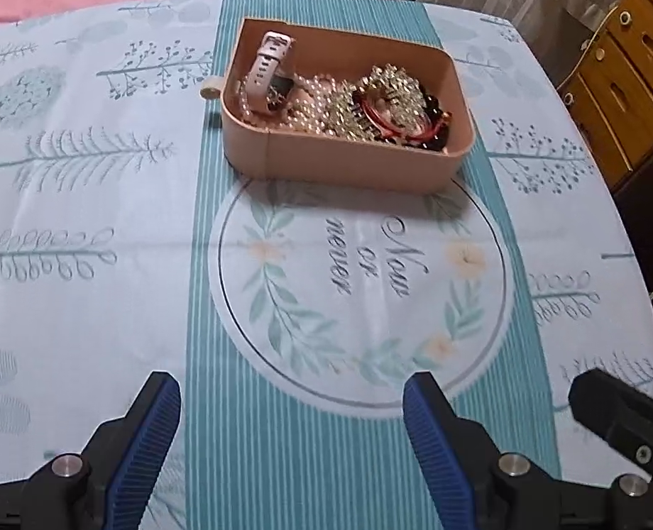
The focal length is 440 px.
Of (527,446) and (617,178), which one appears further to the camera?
(617,178)

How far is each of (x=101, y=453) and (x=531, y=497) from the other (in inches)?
3.48

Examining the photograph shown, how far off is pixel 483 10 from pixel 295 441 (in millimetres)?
1394

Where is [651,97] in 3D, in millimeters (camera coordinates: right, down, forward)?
(713, -354, 699)

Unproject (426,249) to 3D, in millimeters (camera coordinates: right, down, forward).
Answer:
(68, -11, 292)

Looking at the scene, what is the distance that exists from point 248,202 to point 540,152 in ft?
0.88

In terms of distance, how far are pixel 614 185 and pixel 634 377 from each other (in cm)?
77.8

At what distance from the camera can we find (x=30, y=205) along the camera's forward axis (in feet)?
0.86

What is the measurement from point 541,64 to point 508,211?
99.7 centimetres

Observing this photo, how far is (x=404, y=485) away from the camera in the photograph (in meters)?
0.22

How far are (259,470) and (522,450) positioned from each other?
6.36 inches

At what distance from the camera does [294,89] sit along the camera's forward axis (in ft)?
1.12

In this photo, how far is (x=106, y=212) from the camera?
10.55 inches

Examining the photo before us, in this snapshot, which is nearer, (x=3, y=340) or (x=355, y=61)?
(x=3, y=340)

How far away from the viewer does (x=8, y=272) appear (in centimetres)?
23.7

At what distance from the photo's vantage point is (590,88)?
892 millimetres

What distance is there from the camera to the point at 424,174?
0.29 m

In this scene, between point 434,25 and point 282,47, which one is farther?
point 434,25

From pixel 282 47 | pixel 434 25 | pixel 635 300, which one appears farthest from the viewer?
pixel 434 25

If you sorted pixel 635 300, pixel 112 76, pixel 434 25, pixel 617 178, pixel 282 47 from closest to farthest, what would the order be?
pixel 282 47 → pixel 635 300 → pixel 112 76 → pixel 434 25 → pixel 617 178

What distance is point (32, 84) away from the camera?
1.030 feet

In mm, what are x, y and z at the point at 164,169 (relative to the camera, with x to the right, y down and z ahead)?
(-114, -68, 290)

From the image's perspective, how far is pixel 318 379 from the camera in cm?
24.3
